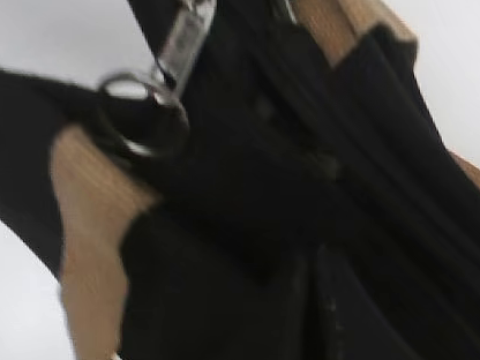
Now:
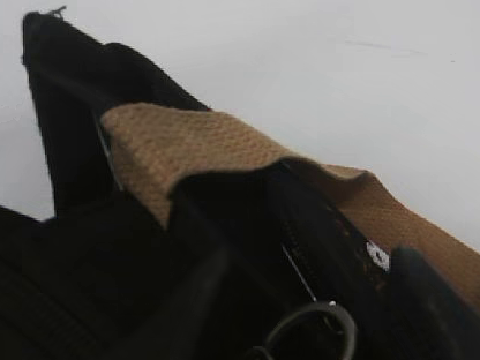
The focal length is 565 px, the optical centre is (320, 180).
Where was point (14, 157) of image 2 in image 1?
out of view
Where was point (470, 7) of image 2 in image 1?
out of view
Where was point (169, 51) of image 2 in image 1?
out of view
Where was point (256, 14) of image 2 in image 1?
out of view
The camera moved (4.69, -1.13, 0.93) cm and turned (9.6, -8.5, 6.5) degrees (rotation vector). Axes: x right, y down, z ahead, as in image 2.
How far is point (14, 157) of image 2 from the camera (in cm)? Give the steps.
Same point in image 1: out of view, so can't triangulate
Depth by eye ≈ 34.2 cm
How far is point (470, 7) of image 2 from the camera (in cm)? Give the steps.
Same point in image 1: out of view, so can't triangulate
Depth by eye ≈ 37.6 cm
